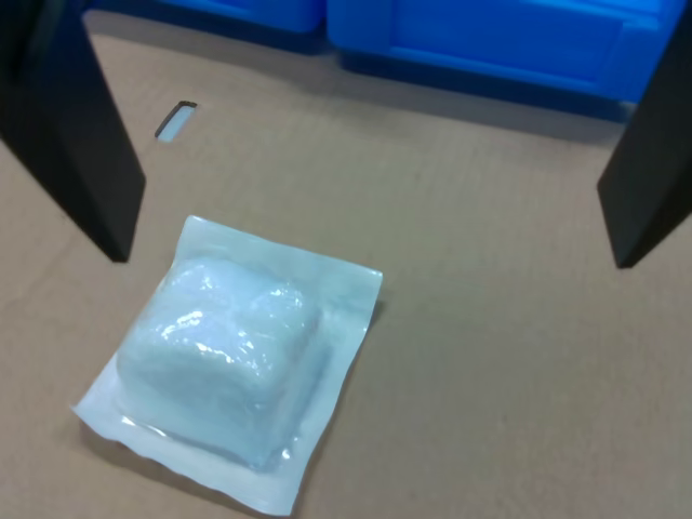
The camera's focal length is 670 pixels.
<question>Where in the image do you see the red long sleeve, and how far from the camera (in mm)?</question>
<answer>I'd need a view that shows the red long sleeve, and this one doesn't.</answer>
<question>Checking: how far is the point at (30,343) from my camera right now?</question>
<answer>It's 216 mm away.</answer>
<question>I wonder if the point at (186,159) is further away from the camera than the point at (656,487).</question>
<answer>yes</answer>
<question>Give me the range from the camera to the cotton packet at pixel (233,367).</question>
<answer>About 181 mm.</answer>
